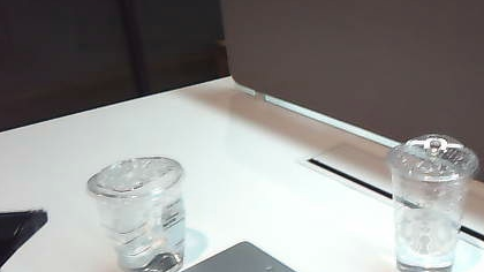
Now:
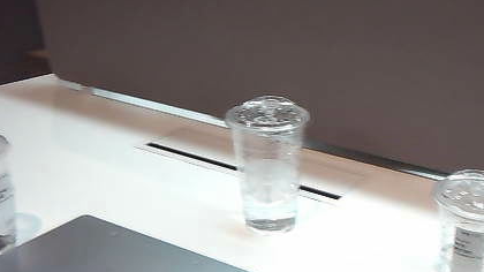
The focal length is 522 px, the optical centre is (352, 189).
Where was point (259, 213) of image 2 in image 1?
[413, 260]
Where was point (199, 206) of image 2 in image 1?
[352, 240]
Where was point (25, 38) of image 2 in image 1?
[215, 30]
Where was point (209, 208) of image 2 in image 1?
[361, 243]
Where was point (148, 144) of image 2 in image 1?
[309, 160]
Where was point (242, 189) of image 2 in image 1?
[397, 229]
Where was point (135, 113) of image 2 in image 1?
[300, 124]
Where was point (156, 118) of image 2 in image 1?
[318, 130]
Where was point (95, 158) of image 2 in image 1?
[260, 173]
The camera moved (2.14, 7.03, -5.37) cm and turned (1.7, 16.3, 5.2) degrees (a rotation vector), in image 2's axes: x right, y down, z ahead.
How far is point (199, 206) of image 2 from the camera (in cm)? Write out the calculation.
Same point in image 1: (352, 240)
Lens distortion: small
With the camera's turn undone = (352, 240) rotated by (-1.7, -16.3, -5.2) degrees = (205, 265)
Disparity in y = 265 - 206 = 59 px
Pixels from centre = 265 - 189 = 76 px
Depth = (focal length · move down - pixels from centre · move ahead) / disparity = (522 · 7.03 - 76 · (-5.37)) / 59 = (3669.66 - (-408.12)) / 59 = 4077.78 / 59 = 69.1 cm
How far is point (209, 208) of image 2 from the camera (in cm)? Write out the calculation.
Same point in image 1: (361, 243)
Lens distortion: small
With the camera's turn undone = (361, 243) rotated by (-1.7, -16.3, -5.2) degrees = (215, 267)
Disparity in y = 267 - 208 = 59 px
Pixels from centre = 267 - 189 = 78 px
Depth = (focal length · move down - pixels from centre · move ahead) / disparity = (522 · 7.03 - 78 · (-5.37)) / 59 = (3669.66 - (-418.86)) / 59 = 4088.52 / 59 = 69.3 cm
